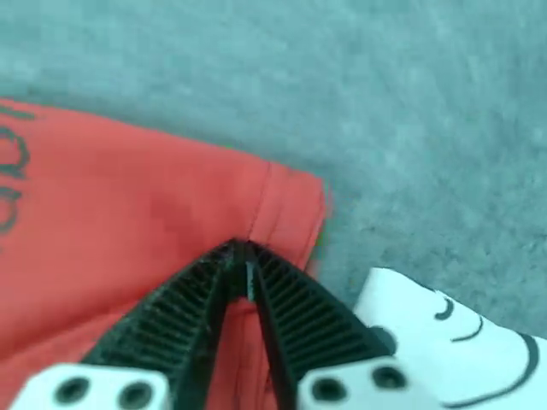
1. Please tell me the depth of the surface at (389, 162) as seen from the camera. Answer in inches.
5.5 inches.
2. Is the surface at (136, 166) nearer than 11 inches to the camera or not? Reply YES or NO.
YES.
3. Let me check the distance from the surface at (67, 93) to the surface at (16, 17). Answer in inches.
1.1 inches.
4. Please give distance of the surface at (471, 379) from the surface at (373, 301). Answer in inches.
1.6 inches.
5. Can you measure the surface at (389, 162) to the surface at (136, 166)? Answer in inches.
3.4 inches.
